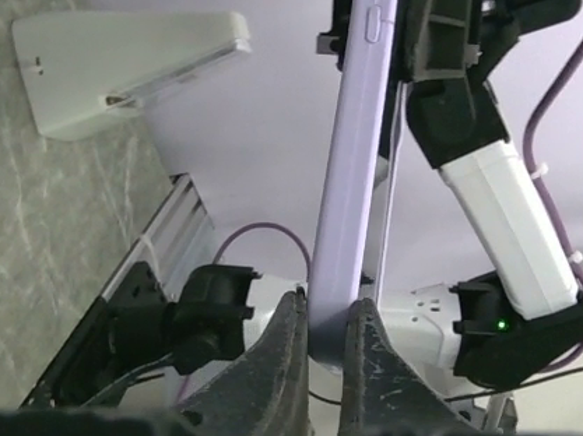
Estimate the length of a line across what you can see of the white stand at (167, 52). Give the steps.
Actual span ≈ 20.7 cm
Endpoints: (25, 84), (248, 34)
Span in pixels = √((248 − 25)² + (84 − 34)²) = 229 px
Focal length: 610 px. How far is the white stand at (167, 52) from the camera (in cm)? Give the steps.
Depth = focal length × actual span ÷ span in pixels = 610 × 20.7 ÷ 229 = 55.1 cm
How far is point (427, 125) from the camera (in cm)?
39.0
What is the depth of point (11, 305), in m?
0.477
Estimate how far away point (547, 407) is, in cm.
126.7
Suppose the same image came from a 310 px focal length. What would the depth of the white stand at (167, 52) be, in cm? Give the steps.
Depth = focal length × actual span ÷ span in pixels = 310 × 20.7 ÷ 229 = 28.0 cm
